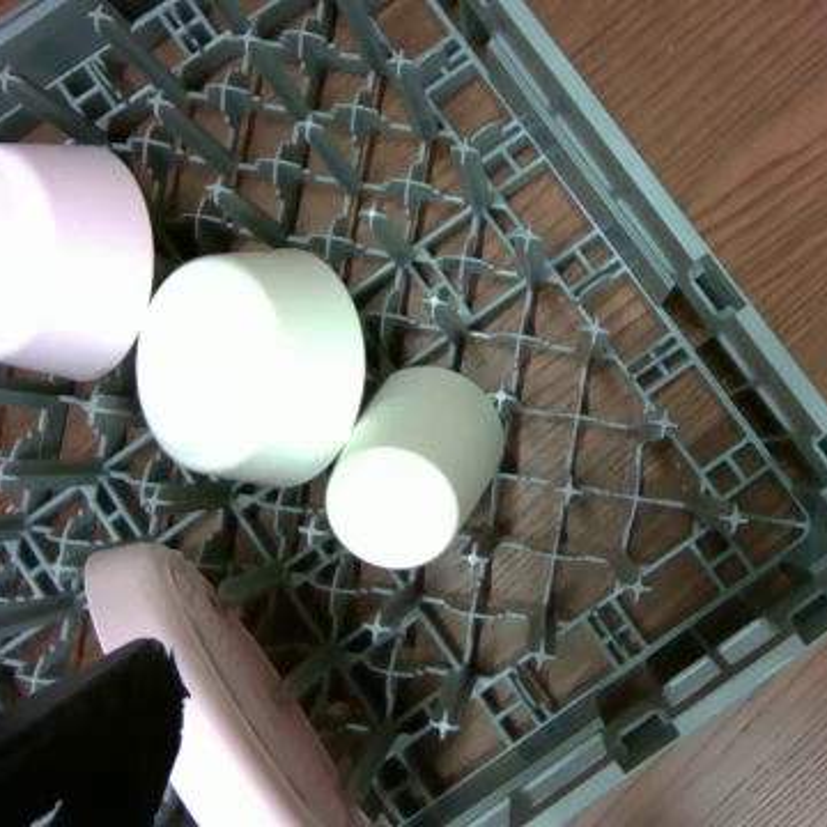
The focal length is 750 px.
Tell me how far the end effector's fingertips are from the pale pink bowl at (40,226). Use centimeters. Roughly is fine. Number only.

33

